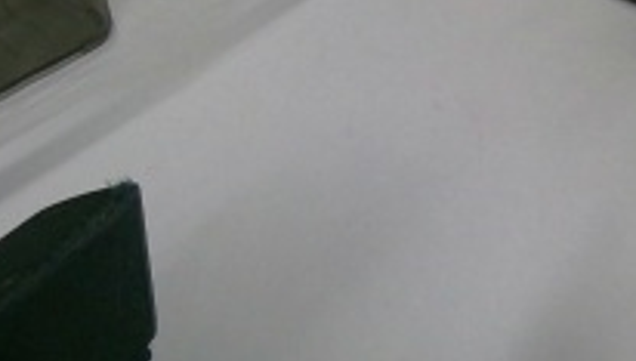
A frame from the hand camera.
What's the camera depth reading for the spot at pixel (x=588, y=155)? Report lengths in centimeters. Roughly 19.1 cm.
Along the viewing direction, how far away is the spot at pixel (x=331, y=183)? Report lengths in centimeters. Roughly 18.4 cm.
Tell me whether the spot at pixel (x=325, y=87) is closer to the camera than the spot at pixel (x=473, y=340). Write 1 for yes and 0 for no. 0
Is the spot at pixel (x=217, y=288) or the spot at pixel (x=526, y=149) the nearer one? The spot at pixel (x=217, y=288).
